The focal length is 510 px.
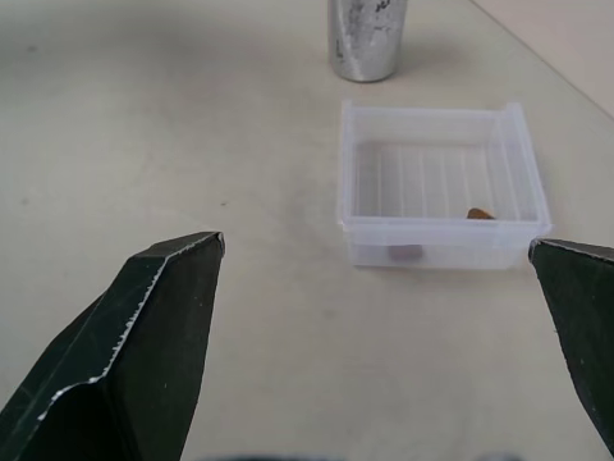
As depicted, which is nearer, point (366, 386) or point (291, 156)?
point (366, 386)

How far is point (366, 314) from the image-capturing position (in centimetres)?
24.4

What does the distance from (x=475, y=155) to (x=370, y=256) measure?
3.89 inches

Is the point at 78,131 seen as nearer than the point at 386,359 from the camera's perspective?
No

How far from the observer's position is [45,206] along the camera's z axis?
28.8 centimetres

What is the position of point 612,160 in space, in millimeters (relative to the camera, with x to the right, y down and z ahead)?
(182, -42, 290)

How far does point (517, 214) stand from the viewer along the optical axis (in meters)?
0.261

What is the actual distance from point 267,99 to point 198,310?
0.265m

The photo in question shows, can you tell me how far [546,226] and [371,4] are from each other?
0.176 meters

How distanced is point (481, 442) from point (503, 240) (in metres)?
0.093

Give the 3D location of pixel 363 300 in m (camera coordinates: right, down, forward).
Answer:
(0.028, 0.034, 0.248)

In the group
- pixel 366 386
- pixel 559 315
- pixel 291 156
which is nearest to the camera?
pixel 559 315

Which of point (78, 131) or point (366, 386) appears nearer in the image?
point (366, 386)

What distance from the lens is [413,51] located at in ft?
1.184

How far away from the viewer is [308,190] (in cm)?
28.9

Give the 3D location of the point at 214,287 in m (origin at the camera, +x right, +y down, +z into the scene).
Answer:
(-0.018, 0.011, 0.102)

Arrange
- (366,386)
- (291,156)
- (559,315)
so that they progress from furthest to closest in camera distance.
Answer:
(291,156) → (366,386) → (559,315)

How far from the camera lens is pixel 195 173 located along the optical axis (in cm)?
29.9

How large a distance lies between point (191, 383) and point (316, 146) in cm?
23.7

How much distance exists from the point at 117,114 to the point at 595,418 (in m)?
0.320

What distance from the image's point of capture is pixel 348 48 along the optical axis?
0.331 m

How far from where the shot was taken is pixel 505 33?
0.371 m

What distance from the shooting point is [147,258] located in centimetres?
7.9
